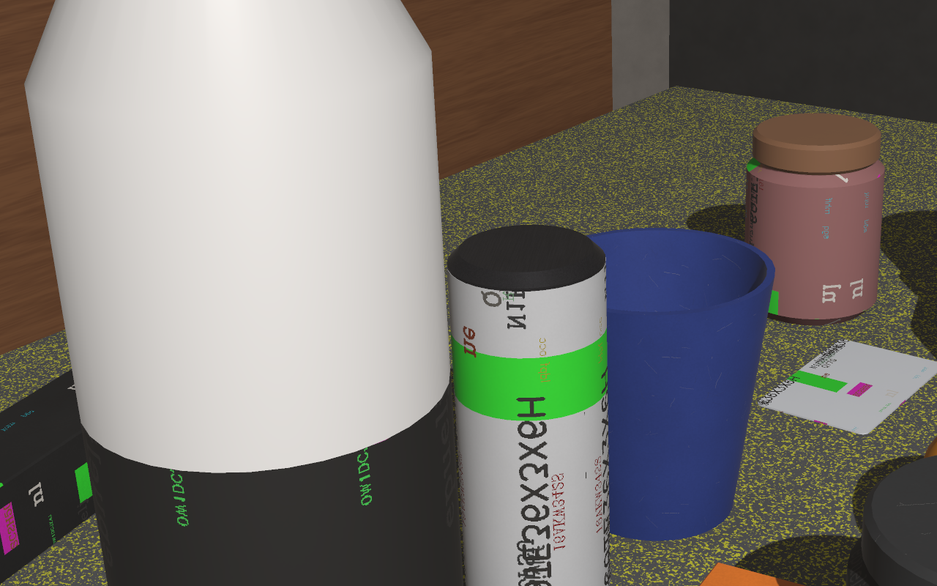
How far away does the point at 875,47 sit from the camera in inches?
78.35

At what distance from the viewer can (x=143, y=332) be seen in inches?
11.81

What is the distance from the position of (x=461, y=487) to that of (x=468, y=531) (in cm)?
1.6

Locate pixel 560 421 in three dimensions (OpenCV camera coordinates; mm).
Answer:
(30, 42, 482)

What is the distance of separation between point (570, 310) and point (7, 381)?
1.215 ft

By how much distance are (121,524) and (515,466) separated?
7.31 inches

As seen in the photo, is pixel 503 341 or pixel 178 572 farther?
pixel 503 341

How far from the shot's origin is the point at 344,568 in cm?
32.3

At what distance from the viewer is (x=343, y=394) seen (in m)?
0.308

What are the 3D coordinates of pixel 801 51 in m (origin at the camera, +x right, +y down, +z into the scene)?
(0.472, -0.341, 2.064)

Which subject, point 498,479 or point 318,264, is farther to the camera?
point 498,479

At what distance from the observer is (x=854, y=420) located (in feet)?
2.114

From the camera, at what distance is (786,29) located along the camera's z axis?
2.069 m

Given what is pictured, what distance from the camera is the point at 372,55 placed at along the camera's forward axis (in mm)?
295

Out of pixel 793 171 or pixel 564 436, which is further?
pixel 793 171

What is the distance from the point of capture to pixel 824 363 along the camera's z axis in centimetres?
69.9

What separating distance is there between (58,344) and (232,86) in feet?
1.709
